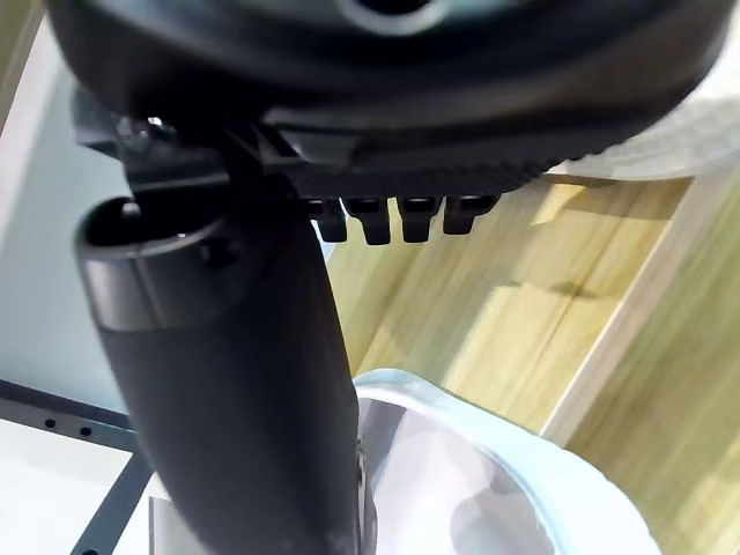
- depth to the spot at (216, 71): 4 cm.
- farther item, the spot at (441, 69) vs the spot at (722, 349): The spot at (722, 349).
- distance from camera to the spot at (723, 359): 10 cm.
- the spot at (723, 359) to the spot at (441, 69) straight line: 11 cm.
